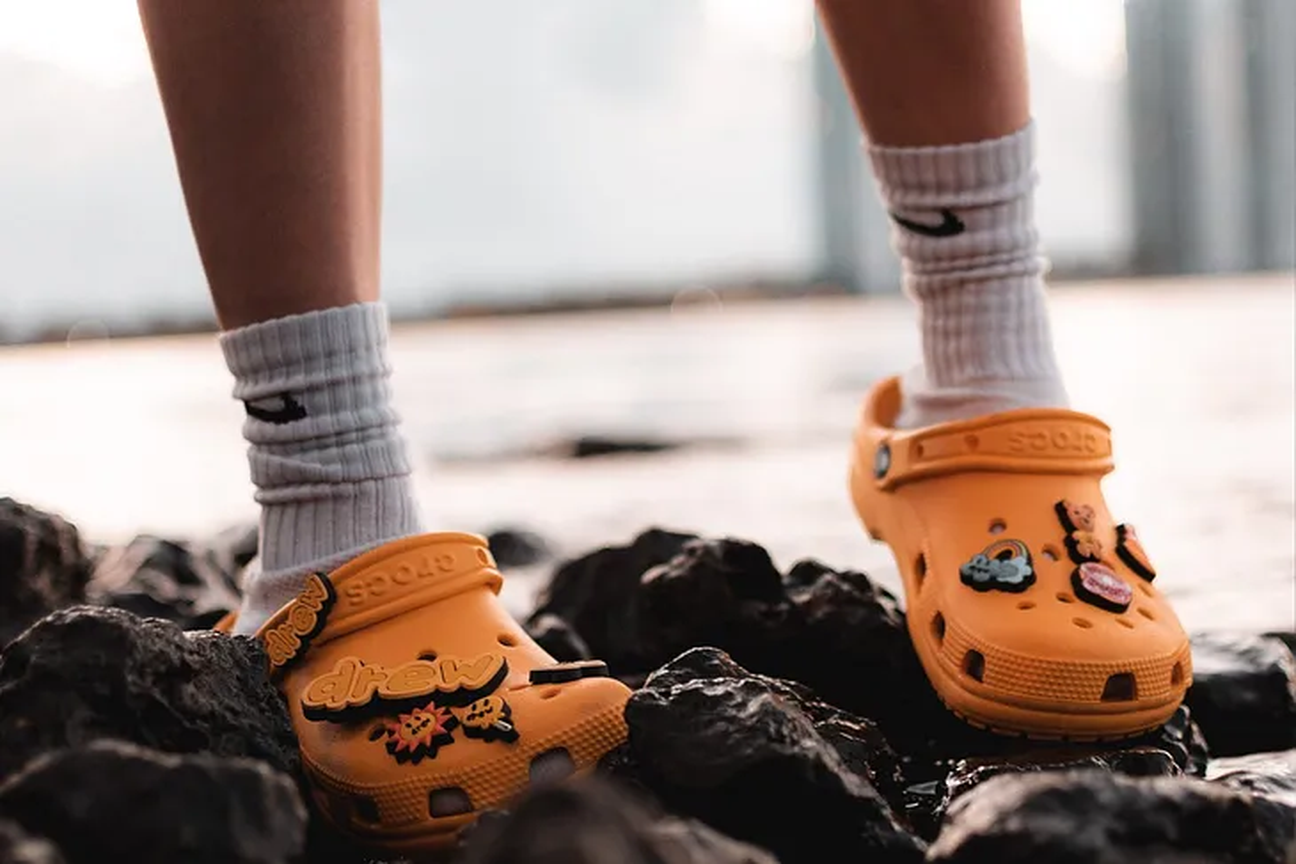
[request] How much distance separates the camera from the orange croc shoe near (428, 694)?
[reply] 85.5cm, roughly.
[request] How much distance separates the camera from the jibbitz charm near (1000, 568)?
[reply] 93.5cm, roughly.
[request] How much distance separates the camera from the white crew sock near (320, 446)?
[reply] 92.8cm, roughly.
